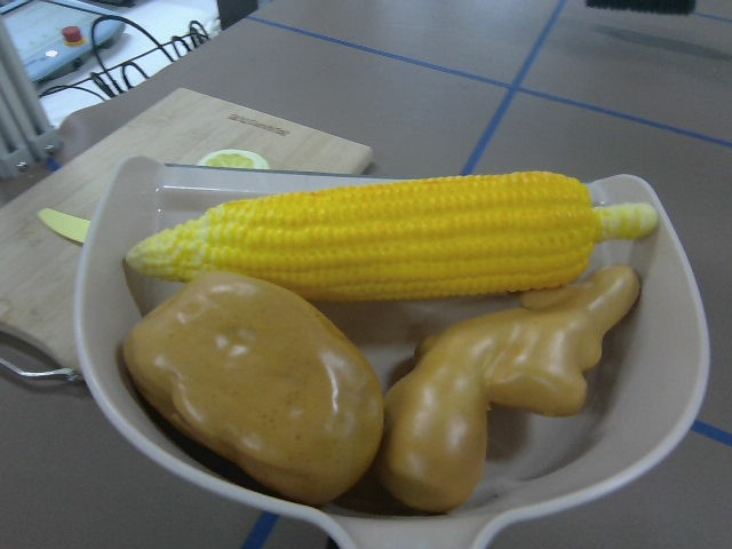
In camera coordinates, pixel 501,195 has a depth of 21.3 centimetres.
Between pixel 642,230 and pixel 579,170, the one that lies farther from the camera is pixel 579,170.
The distance from pixel 642,230 to pixel 278,66 is 56.3 centimetres.
Of pixel 278,66 and pixel 686,370, the one sitting further away is pixel 278,66.
The actual distance between pixel 686,370 and pixel 70,275 is close to 40.4 centimetres.
The z-distance from the camera to pixel 459,60 is 71.2 centimetres.
